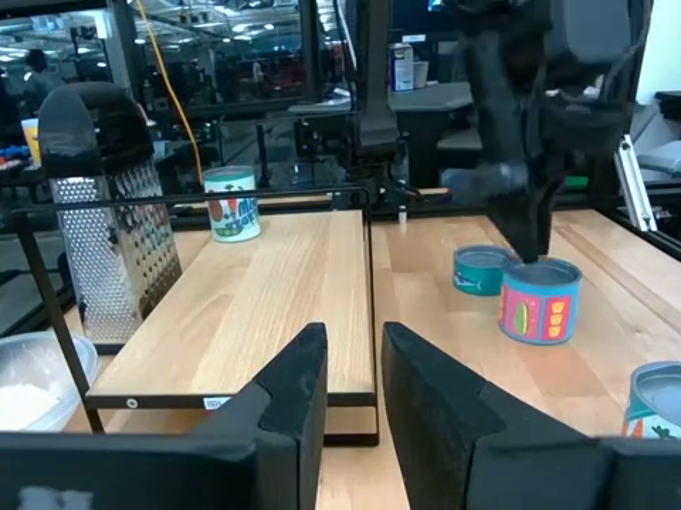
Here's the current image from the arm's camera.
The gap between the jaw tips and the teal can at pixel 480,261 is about 42.6 centimeters.
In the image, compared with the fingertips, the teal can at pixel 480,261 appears higher.
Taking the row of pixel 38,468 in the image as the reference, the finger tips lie above it.
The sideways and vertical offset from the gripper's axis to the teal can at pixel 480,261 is 17.4 centimeters to the right and 11.6 centimeters down.
